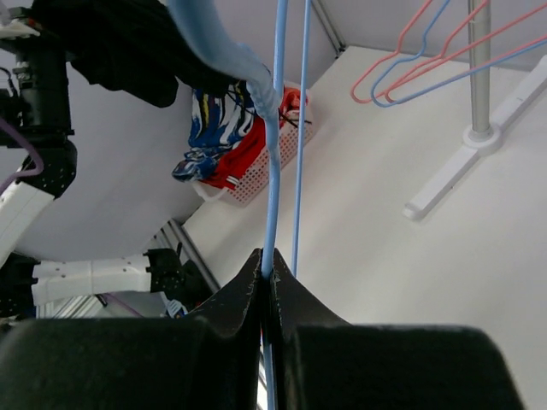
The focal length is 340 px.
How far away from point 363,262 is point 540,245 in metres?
0.25

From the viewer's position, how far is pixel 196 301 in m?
0.74

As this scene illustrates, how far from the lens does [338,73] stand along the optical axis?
91.2 centimetres

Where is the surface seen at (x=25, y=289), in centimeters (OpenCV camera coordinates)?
(-41.0, 13.4, 54.6)

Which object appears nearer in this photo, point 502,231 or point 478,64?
point 478,64

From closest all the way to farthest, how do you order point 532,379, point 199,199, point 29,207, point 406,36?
point 532,379, point 29,207, point 406,36, point 199,199

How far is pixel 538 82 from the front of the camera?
553 millimetres

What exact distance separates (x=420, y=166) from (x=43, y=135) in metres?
0.61

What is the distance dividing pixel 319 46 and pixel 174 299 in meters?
0.81

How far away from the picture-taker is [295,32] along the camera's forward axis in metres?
0.93

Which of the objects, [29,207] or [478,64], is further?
[29,207]

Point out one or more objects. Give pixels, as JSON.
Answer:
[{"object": "blue hanger", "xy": [273, 171]}]

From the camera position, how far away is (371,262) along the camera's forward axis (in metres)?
0.57

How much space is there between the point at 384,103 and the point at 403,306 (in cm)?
46.2

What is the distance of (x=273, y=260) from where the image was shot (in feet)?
0.41

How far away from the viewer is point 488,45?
16.13 inches

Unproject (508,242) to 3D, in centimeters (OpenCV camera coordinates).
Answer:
(33.7, 4.9, 47.4)

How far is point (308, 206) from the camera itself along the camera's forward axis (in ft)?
2.37
